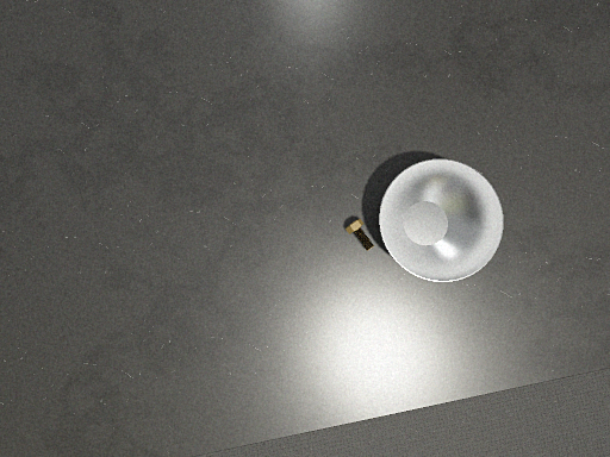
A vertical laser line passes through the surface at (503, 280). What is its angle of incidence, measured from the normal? 0°
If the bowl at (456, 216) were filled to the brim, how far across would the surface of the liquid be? 173 mm
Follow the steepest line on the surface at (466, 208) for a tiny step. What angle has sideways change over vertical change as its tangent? 50°
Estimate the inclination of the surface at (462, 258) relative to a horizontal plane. 50°
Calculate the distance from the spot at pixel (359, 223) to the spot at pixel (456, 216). 158 mm
